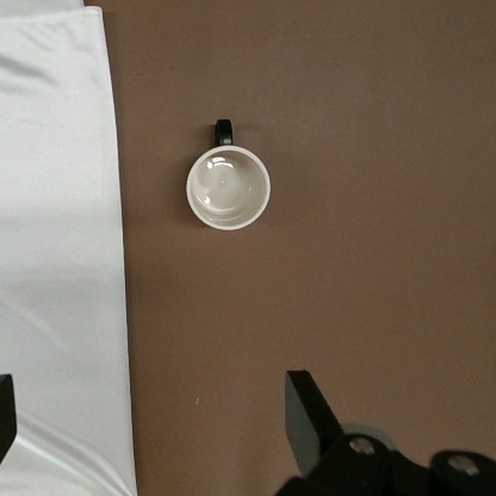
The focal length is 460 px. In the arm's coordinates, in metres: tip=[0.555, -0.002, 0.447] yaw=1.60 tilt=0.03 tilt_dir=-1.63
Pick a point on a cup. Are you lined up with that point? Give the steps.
Cup: pixel (228, 180)
Spot straight below the gripper: (178, 218)
Gap right in the image: about 0.064 m
Gap up in the image: about 0.049 m
Image right, in the arm's axes = (cos(yaw), sin(yaw)) = (cos(1.60), sin(1.60)) = (-0.029, 1.000)
Image up, in the arm's axes = (-sin(yaw), cos(yaw)) = (-1.000, -0.029)
Move = gap right * image right + gap up * image up = 0.064 * (-0.029, 1.000) + 0.049 * (-1.000, -0.029) = (-0.051, 0.063) m
Target = tip + move = (0.555, -0.002) + (-0.051, 0.063) = (0.504, 0.061) m
Distance to move = sqrt((-0.051)^2 + 0.063^2) = 0.081 m
Lined up (within 0.02 m)? 0.081 >= 0.02, so no
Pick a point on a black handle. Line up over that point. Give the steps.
Black handle: pixel (222, 125)
Spot straight below the gripper: (178, 218)
Gap right in the image: about 0.054 m
Gap up in the image: about 0.116 m
Image right, in the arm's axes = (cos(yaw), sin(yaw)) = (cos(1.60), sin(1.60)) = (-0.029, 1.000)
Image up, in the arm's axes = (-sin(yaw), cos(yaw)) = (-1.000, -0.029)
Move = gap right * image right + gap up * image up = 0.054 * (-0.029, 1.000) + 0.116 * (-1.000, -0.029) = (-0.118, 0.051) m
Target = tip + move = (0.555, -0.002) + (-0.118, 0.051) = (0.437, 0.049) m
Distance to move = sqrt((-0.118)^2 + 0.051^2) = 0.129 m
Lined up before the move (within 0.02 m)? 0.129 >= 0.02, so no
